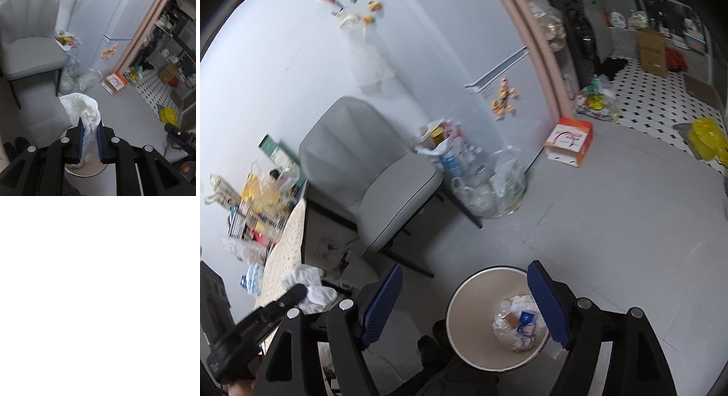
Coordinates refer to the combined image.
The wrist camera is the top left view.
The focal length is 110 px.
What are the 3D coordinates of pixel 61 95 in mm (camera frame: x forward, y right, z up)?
(1003, -345, 26)

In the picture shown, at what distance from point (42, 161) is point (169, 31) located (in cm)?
287.7

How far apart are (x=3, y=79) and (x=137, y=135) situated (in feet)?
5.06

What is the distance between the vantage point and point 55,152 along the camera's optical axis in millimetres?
62

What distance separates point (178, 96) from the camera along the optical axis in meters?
2.19

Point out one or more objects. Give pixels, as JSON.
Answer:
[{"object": "tissue", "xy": [84, 109]}]

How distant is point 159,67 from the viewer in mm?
2379

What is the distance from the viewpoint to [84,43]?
36.44 inches

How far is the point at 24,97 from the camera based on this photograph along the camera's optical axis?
2.686 feet

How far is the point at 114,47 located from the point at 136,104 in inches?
30.40

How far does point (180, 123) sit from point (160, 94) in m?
0.66

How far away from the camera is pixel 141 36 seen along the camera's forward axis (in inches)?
37.64

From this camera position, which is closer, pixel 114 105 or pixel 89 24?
pixel 89 24

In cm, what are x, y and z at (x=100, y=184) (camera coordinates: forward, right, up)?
(67.9, 4.0, -70.3)

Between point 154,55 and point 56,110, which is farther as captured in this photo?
point 154,55

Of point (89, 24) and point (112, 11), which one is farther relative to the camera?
point (89, 24)

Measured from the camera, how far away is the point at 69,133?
0.09 m

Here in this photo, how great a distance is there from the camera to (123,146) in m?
0.07
